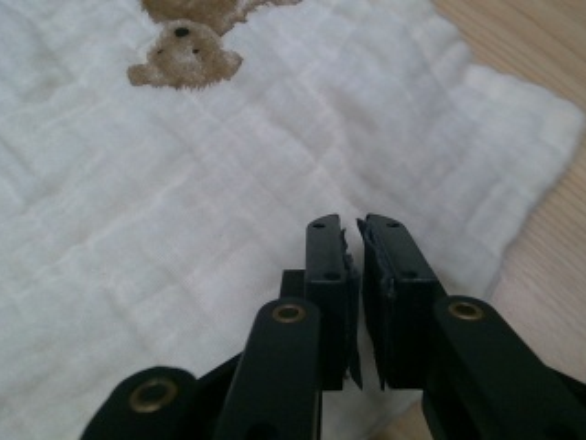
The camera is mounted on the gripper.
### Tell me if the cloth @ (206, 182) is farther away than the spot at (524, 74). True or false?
False

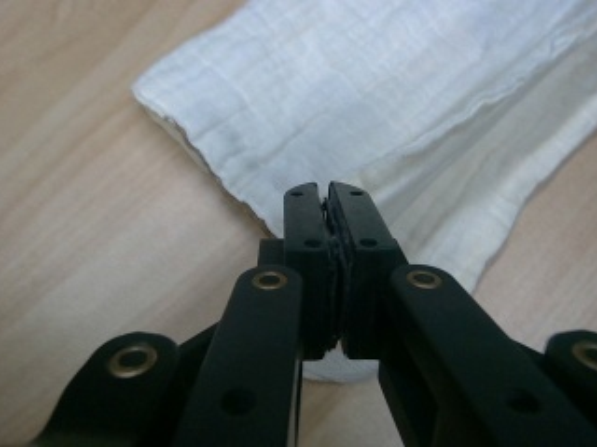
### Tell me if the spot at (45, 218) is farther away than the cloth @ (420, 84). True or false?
False

